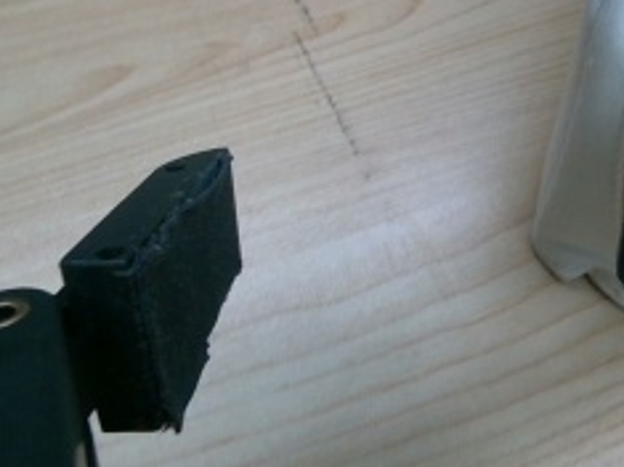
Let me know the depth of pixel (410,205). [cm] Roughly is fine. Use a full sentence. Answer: Pixel (410,205) is at a depth of 18 centimetres.
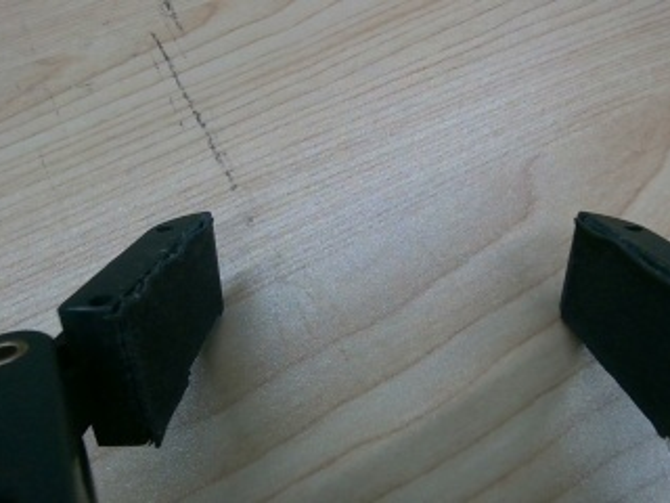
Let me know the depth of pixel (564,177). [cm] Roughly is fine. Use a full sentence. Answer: Pixel (564,177) is at a depth of 11 centimetres.
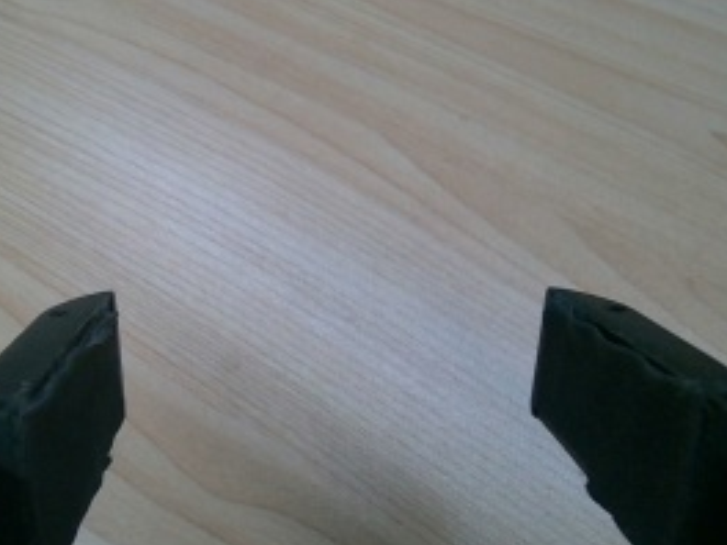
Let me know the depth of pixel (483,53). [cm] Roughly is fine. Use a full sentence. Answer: Pixel (483,53) is at a depth of 21 centimetres.
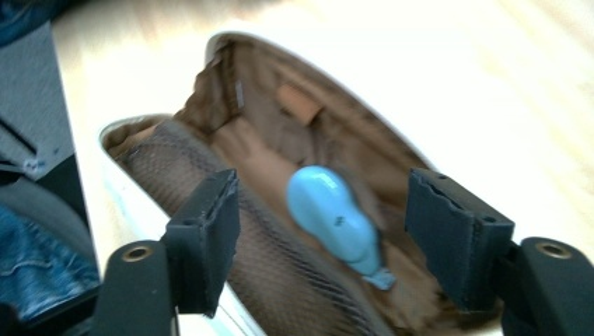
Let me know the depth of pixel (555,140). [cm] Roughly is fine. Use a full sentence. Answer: Pixel (555,140) is at a depth of 24 centimetres.
